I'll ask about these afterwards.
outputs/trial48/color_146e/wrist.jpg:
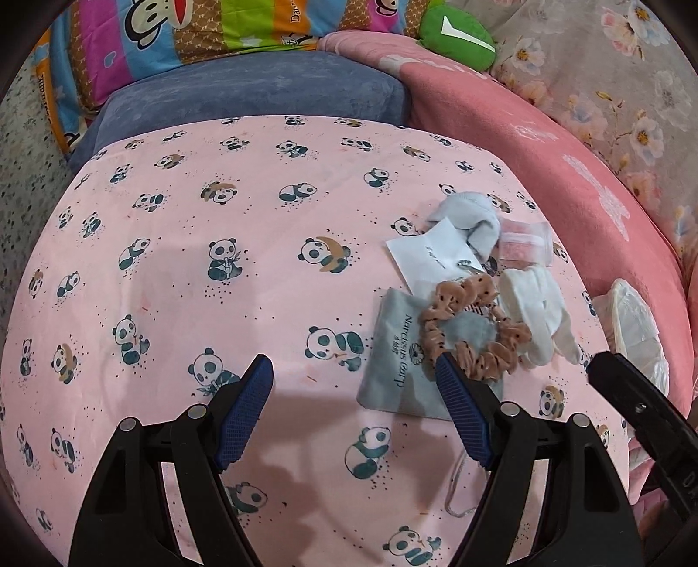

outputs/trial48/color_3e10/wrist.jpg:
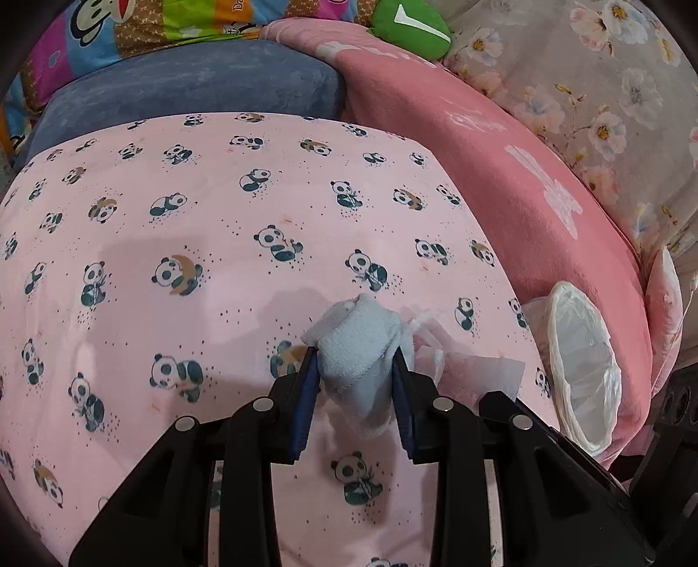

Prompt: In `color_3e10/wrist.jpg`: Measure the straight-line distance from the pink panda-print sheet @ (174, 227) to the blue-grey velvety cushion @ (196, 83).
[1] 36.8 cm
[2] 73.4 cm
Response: 1

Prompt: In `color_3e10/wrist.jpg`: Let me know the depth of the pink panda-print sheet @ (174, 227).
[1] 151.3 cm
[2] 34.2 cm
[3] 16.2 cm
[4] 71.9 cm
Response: 3

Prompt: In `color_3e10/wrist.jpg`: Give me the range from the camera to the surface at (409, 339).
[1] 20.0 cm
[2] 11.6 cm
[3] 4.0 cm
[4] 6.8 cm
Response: 2

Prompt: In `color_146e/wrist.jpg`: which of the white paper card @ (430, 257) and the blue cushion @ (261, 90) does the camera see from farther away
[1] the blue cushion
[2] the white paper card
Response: 1

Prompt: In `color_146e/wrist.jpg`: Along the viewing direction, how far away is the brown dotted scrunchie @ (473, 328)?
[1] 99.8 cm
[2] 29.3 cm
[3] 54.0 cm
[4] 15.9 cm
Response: 4

